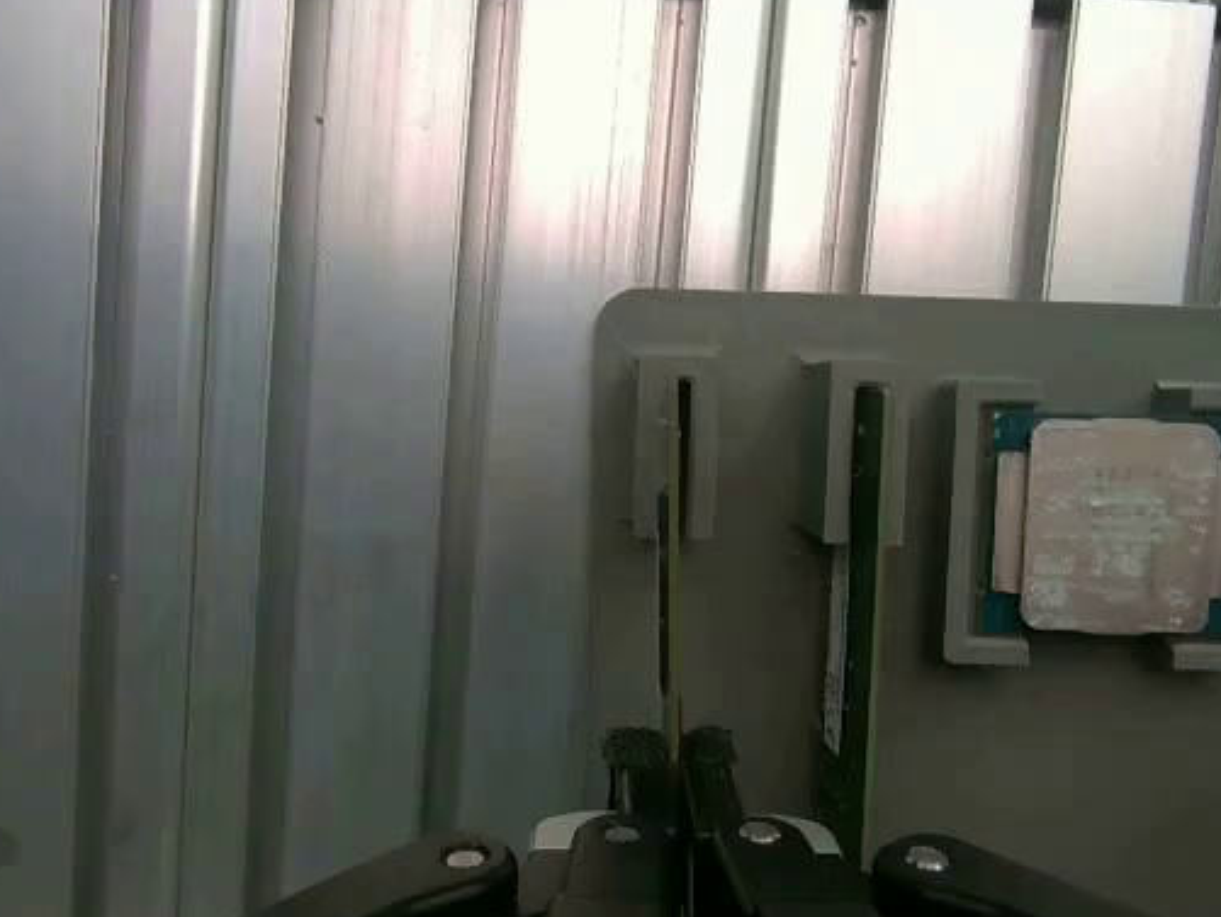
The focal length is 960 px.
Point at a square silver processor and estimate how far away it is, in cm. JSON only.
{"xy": [1127, 492], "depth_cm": 18.8}
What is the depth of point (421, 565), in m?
0.21
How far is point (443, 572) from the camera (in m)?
0.21
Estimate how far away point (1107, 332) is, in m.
0.20
